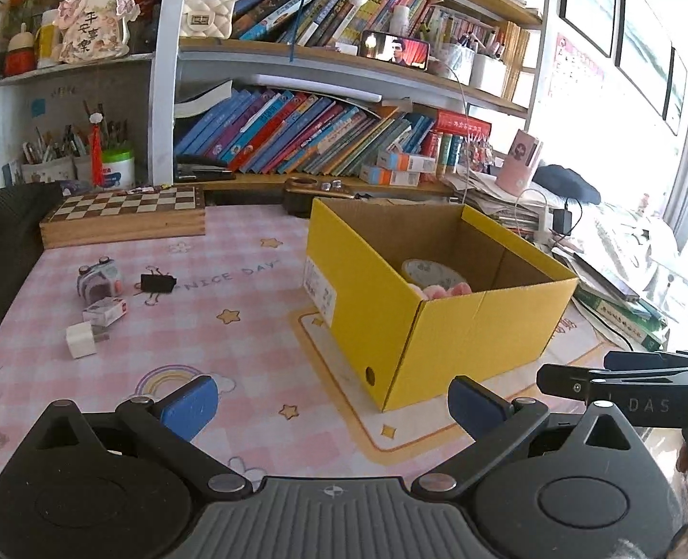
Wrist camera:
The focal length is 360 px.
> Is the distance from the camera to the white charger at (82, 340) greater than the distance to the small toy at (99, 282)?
No
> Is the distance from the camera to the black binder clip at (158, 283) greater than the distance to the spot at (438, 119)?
No
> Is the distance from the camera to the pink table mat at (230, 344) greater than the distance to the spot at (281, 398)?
Yes
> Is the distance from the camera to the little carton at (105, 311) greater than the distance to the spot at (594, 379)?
Yes
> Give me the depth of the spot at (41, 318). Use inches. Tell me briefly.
The range from the camera to the spot at (41, 318) is 11.8 in.
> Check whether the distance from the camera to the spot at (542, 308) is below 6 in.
No
